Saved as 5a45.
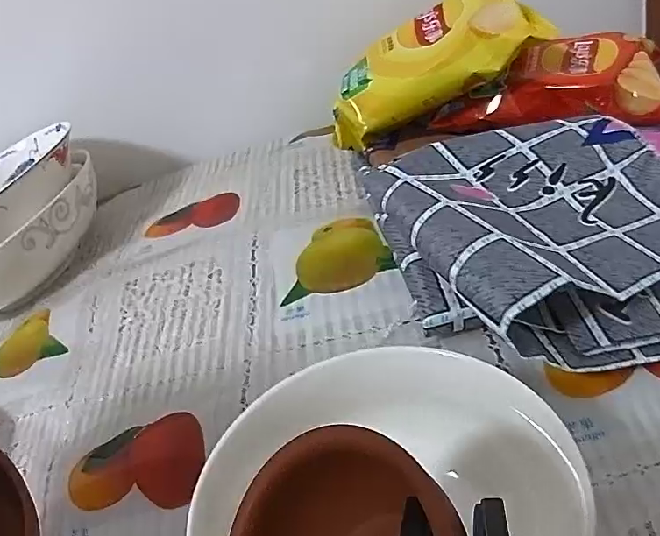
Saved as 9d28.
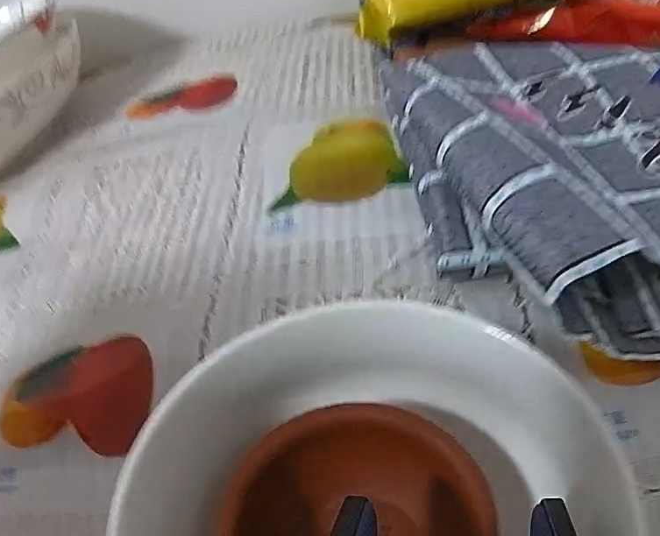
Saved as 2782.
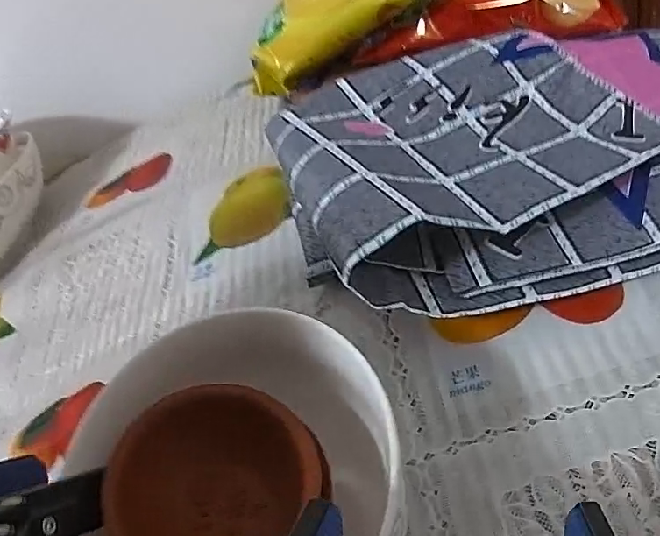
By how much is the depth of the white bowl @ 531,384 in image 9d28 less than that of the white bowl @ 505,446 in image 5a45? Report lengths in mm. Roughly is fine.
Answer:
38 millimeters
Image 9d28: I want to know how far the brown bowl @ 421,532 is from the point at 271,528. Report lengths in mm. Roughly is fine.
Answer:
Around 40 millimeters
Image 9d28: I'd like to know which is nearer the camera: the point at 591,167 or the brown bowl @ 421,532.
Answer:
The brown bowl @ 421,532
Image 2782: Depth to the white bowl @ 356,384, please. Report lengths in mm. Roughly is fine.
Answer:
Around 155 millimeters
